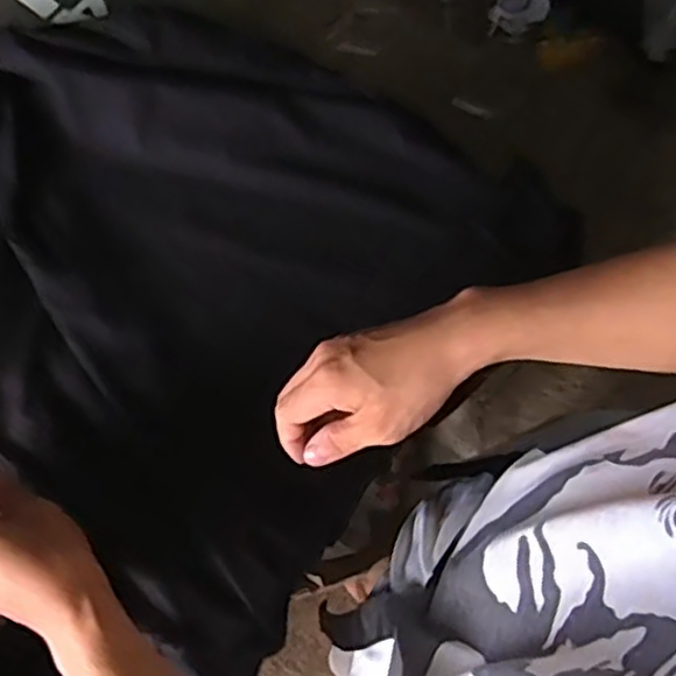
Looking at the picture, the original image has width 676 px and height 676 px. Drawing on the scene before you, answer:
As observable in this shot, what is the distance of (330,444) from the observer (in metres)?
0.48

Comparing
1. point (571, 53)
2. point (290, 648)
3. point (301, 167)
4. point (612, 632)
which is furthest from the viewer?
point (571, 53)

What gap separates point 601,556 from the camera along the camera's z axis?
1.217 feet

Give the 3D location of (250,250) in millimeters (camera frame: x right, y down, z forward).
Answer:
(-71, -70, 600)

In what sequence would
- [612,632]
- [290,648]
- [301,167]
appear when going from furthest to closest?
[290,648]
[301,167]
[612,632]

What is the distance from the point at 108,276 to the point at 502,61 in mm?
1370

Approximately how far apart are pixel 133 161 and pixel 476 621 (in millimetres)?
422

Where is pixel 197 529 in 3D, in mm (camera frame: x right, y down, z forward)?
(-97, 132, 519)

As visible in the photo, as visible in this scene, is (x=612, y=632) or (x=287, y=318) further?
(x=287, y=318)

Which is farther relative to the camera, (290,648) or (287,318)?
(290,648)

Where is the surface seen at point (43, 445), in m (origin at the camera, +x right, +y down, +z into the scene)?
(-0.212, 0.077, 0.534)

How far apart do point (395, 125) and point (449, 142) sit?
4.6 cm

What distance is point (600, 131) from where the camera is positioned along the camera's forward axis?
167.9 cm

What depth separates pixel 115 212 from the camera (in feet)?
1.94

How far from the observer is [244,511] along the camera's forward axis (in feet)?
1.75

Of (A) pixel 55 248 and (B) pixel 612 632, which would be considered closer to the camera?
(B) pixel 612 632

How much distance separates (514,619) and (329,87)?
1.418 feet

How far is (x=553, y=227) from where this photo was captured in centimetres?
61.0

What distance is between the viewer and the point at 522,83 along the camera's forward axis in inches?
66.67

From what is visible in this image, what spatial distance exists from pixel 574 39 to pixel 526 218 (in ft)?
4.18

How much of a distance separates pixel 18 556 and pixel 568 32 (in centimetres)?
165.9

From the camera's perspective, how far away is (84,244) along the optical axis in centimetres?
58.3

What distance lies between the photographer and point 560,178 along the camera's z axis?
1696mm
